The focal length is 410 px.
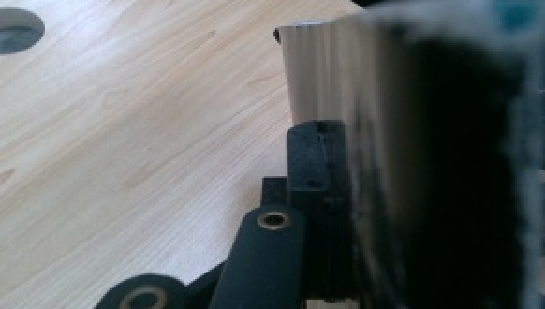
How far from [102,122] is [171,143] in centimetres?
4.7

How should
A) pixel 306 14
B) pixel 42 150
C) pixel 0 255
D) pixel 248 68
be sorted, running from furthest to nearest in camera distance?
1. pixel 306 14
2. pixel 248 68
3. pixel 42 150
4. pixel 0 255

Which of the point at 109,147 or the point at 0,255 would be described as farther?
the point at 109,147

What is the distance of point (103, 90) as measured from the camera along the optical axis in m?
0.28

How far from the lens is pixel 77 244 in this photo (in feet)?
0.73

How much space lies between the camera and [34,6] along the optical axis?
0.31 m

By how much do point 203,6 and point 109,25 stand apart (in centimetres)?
7.9

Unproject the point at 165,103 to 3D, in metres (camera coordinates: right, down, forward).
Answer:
(-0.074, -0.035, 0.282)

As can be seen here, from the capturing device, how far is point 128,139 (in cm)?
26.2

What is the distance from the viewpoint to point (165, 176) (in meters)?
0.25

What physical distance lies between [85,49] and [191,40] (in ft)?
0.26

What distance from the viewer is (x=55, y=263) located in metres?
0.21

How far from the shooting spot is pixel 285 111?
11.76 inches

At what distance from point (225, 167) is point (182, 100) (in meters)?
0.06

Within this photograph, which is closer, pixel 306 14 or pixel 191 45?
pixel 191 45

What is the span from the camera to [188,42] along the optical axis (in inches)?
12.56

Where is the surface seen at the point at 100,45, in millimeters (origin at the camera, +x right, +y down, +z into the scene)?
(-127, -81, 301)

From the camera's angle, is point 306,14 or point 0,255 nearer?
point 0,255

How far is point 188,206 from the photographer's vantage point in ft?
0.80

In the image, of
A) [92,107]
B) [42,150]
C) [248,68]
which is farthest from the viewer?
[248,68]

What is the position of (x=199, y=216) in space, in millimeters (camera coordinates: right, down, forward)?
(-43, 36, 242)

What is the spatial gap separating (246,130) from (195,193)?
60mm

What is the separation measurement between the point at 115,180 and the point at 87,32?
0.430ft
